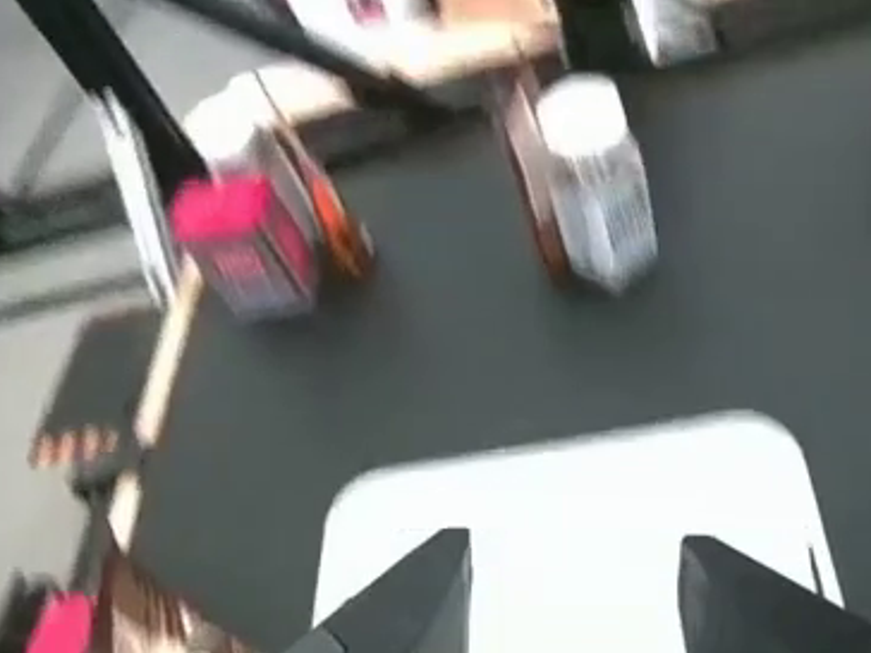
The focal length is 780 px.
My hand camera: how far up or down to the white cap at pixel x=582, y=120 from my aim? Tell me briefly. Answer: Target offset 6 centimetres up.
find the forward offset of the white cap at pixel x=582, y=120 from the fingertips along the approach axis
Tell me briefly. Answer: I'd say 34 centimetres.
